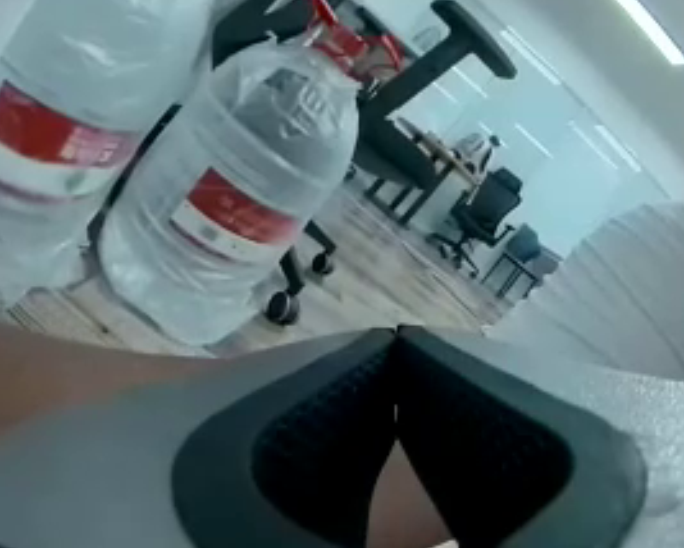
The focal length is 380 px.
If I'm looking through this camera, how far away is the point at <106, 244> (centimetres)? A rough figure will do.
The point at <106, 244> sits about 55 cm away.
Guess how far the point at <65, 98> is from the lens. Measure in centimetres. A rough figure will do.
It's 30 cm away.
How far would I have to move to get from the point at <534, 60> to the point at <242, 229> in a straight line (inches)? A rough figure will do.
It's about 180 in.
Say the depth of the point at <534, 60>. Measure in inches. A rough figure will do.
144 in.
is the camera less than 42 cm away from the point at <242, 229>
No
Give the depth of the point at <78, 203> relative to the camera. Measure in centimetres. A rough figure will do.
41 cm.
